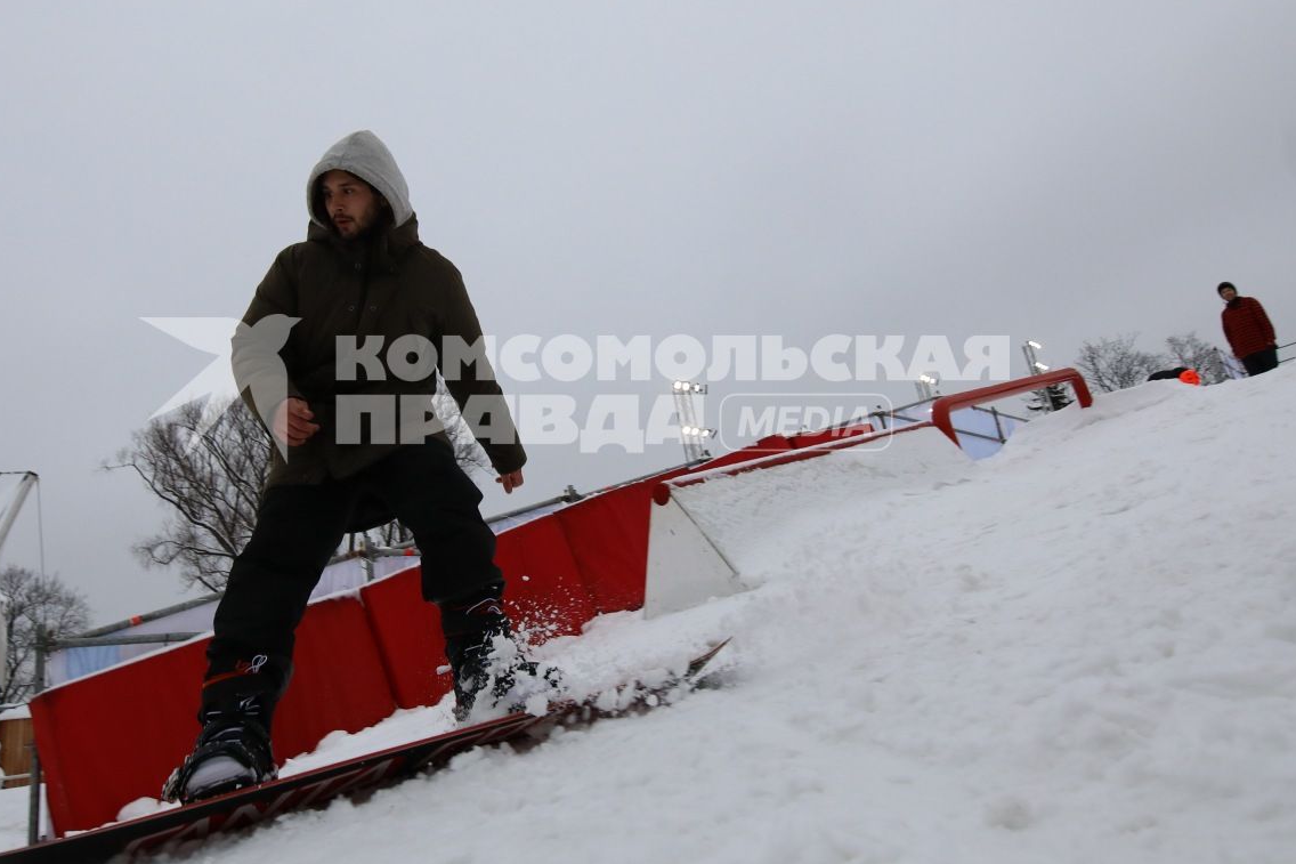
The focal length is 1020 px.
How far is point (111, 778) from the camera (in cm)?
358.5
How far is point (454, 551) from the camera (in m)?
2.394
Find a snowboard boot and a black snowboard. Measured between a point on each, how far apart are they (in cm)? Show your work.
Snowboard boot: pixel (231, 735), depth ≈ 213.3 cm
Black snowboard: pixel (285, 792), depth ≈ 186.6 cm
Offset in the image plane ≈ 19.0 cm
Depth offset = 213.3 − 186.6 = 26.7 cm
Total distance = √(offset in the image plane² + depth offset²) = √(19.0² + 26.7²) = 32.8 cm
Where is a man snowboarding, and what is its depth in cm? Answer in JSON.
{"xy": [353, 452], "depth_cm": 243.4}
